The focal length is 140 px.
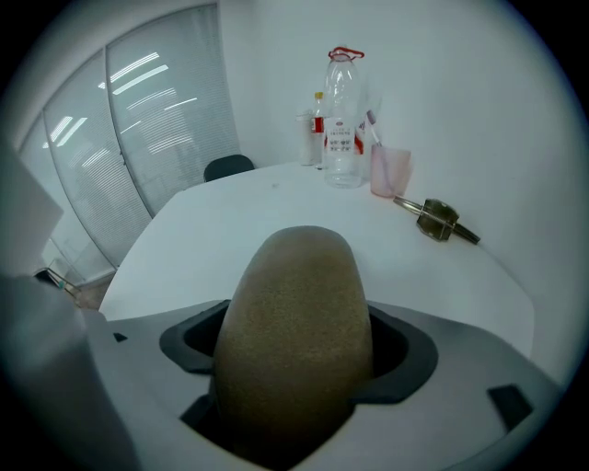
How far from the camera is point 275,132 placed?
2.753 ft

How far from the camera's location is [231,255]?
178 millimetres

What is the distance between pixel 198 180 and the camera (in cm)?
111.7

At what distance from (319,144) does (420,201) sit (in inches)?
13.98

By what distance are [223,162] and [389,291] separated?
137.2cm

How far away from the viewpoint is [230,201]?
322 mm

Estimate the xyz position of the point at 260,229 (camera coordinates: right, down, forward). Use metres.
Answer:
(-0.053, -0.008, 0.218)

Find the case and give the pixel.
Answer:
(294, 276)

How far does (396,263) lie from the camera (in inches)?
5.60

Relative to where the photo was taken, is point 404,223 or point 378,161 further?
point 378,161

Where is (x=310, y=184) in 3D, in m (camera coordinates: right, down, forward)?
(0.043, -0.131, 0.353)

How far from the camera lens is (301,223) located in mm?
221

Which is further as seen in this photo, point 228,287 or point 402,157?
point 402,157

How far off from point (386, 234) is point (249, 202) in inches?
10.71

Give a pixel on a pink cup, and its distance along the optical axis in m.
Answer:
[390, 170], 0.244 m

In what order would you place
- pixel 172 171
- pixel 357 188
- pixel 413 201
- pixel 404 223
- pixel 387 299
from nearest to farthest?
pixel 387 299 → pixel 404 223 → pixel 413 201 → pixel 357 188 → pixel 172 171

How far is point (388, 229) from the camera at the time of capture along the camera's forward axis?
19.0cm

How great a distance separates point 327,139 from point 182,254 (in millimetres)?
354

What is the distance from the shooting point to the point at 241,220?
0.245m
